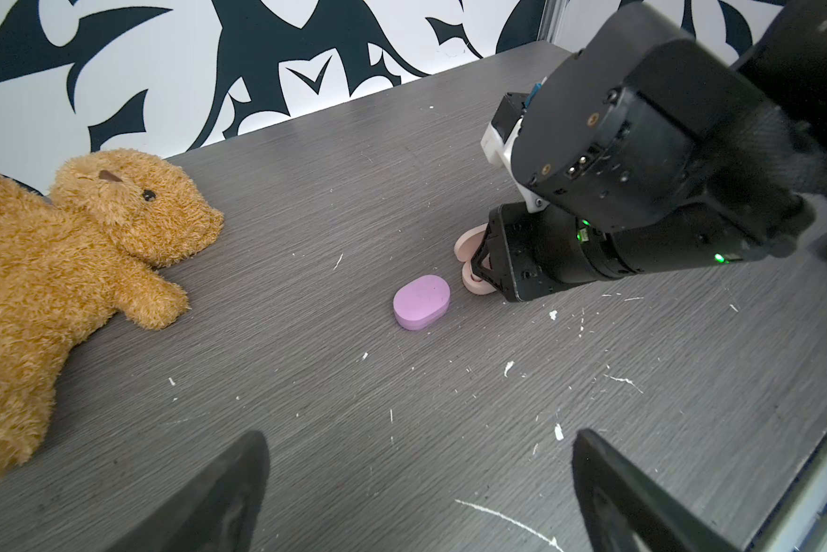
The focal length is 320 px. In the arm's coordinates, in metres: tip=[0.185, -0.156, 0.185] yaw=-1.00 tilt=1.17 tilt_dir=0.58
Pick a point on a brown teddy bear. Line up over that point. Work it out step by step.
Brown teddy bear: pixel (51, 265)
Spot straight below the gripper: (421, 512)
Error right in the picture ≈ -0.322 m
Error up in the picture ≈ 0.164 m
Picture right, in the arm's axes = (cos(yaw), sin(yaw)) = (cos(-1.00), sin(-1.00)) = (0.540, -0.841)
Picture up, in the arm's axes = (-sin(yaw), cos(yaw)) = (0.841, 0.540)
Move = error right * picture right + error up * picture up = -0.322 * (0.540, -0.841) + 0.164 * (0.841, 0.540) = (-0.036, 0.359) m
Target = tip + move = (0.185, -0.156) + (-0.036, 0.359) = (0.149, 0.203) m
Distance to move = sqrt((-0.036)^2 + 0.359^2) = 0.361 m
Lined up to begin with (within 0.02 m)? 0.361 >= 0.02, so no
